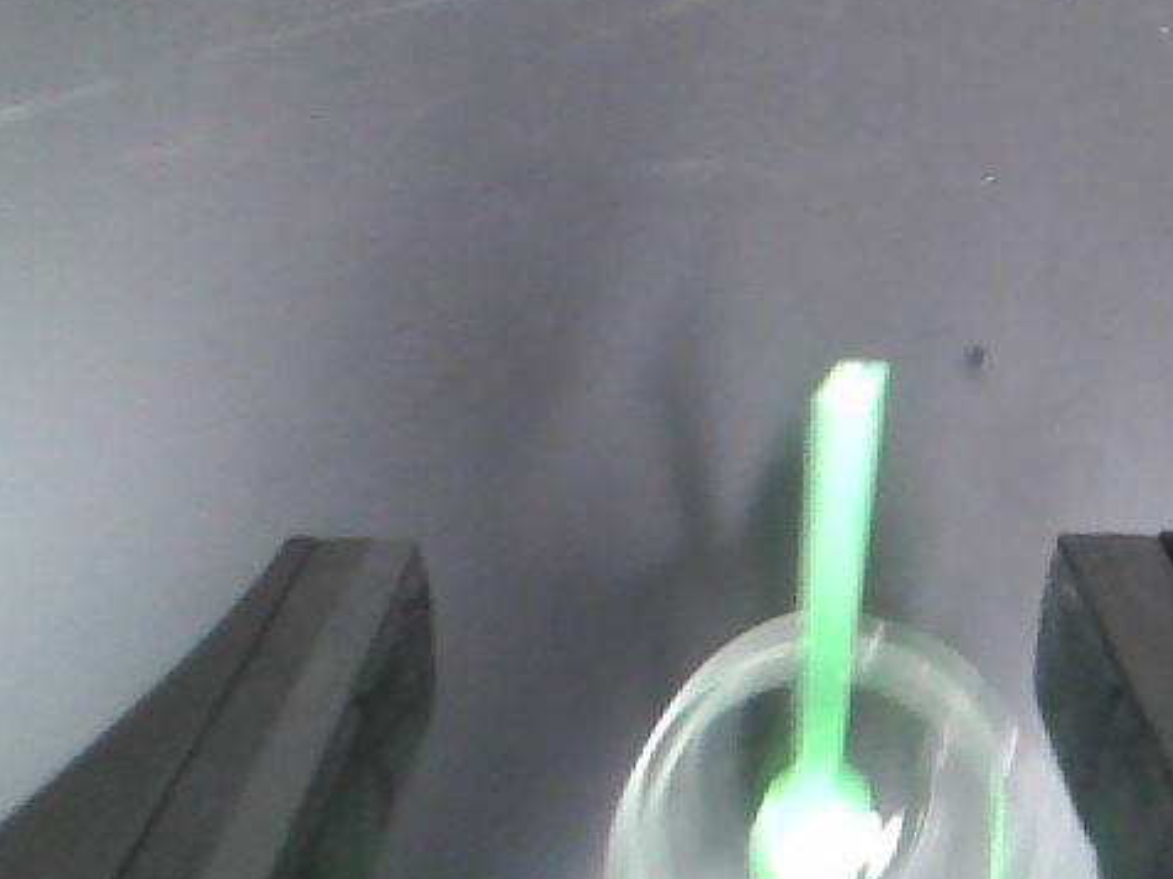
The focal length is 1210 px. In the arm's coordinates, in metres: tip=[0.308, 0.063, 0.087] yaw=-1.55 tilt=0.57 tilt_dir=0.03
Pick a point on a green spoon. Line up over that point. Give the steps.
Green spoon: pixel (811, 821)
Where the gripper would land: (733, 580)
Gap right in the image ≈ 0.013 m
Gap up in the image ≈ -0.036 m
Image right, in the arm's axes = (cos(yaw), sin(yaw)) = (cos(-1.55), sin(-1.55)) = (0.021, -1.000)
Image up, in the arm's axes = (-sin(yaw), cos(yaw)) = (1.000, 0.021)
Move = gap right × image right + gap up × image up = 0.013 × (0.021, -1.000) + (-0.036) × (1.000, 0.021) = (-0.036, -0.014) m
Goal = tip + move = (0.308, 0.063) + (-0.036, -0.014) = (0.272, 0.049) m
Distance to move = √((-0.036)² + (-0.014)²) = 0.039 m
Already lined up (within 0.02 m)? 0.039 ≥ 0.02, so no
